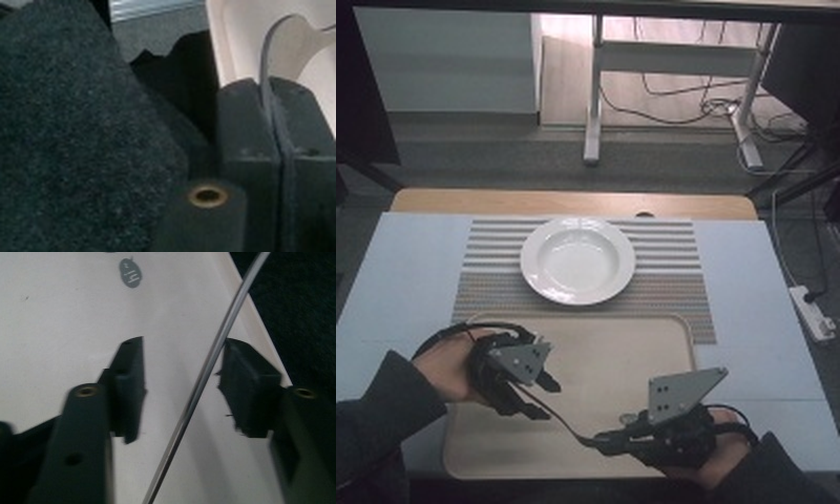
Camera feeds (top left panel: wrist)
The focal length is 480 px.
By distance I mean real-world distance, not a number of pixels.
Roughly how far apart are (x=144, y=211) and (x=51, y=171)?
0.176 feet

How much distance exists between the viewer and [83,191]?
0.744 feet

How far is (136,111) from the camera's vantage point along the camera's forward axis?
23.9cm

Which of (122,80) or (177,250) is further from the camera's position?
(122,80)

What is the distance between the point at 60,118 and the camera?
243 millimetres

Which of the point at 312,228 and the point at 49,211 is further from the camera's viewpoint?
the point at 49,211

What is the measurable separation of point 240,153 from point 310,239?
0.062 feet

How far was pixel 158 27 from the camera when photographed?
1.38 meters

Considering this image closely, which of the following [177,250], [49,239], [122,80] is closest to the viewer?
[177,250]

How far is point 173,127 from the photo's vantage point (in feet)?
0.85

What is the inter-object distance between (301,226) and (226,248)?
24 millimetres

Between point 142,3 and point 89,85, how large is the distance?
1.26 m

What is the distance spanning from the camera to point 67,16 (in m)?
0.27

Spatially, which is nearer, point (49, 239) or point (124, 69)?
point (49, 239)

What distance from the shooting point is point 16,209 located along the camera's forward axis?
0.24 m

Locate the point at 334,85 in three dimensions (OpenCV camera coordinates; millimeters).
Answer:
(90, -22, 250)

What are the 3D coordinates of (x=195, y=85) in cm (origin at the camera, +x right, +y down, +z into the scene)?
(2.1, -3.0, 35.0)

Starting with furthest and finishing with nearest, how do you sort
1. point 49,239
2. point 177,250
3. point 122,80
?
point 122,80
point 49,239
point 177,250

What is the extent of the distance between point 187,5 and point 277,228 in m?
1.37

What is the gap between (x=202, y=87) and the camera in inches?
13.58

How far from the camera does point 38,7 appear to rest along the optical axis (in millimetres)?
281

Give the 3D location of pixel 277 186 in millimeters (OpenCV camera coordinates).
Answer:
(19, 10, 81)

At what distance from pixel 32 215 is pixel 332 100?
159mm
